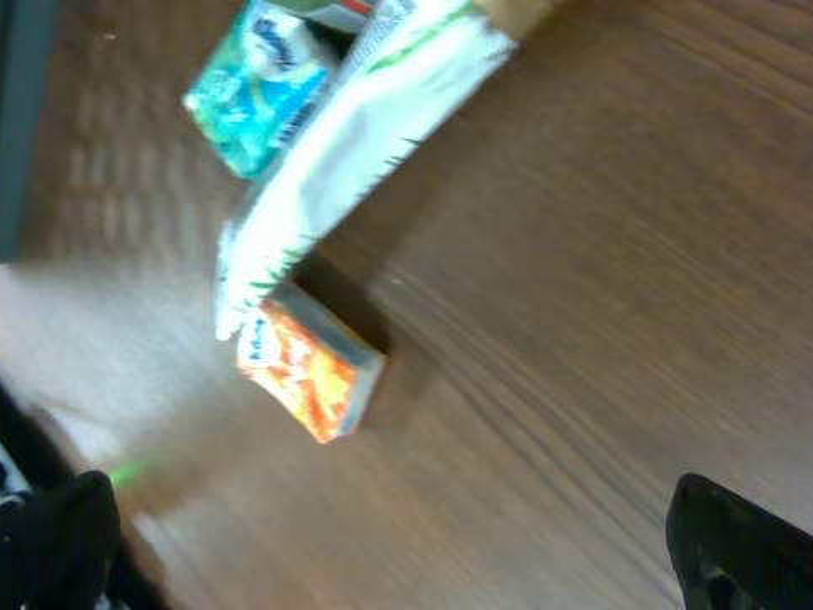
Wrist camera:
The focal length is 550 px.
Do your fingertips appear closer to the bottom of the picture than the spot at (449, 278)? yes
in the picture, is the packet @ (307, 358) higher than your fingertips yes
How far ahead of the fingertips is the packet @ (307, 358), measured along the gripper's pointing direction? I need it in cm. 15.6 cm
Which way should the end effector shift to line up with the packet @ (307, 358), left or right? left
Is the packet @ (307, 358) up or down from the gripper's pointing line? down
